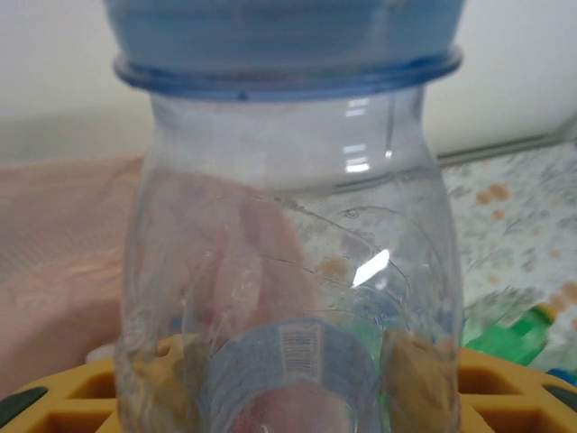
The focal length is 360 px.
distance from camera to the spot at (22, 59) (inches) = 13
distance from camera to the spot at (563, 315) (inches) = 21
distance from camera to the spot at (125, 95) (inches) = 16
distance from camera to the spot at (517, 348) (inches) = 17
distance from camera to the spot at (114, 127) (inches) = 17
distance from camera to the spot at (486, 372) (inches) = 3
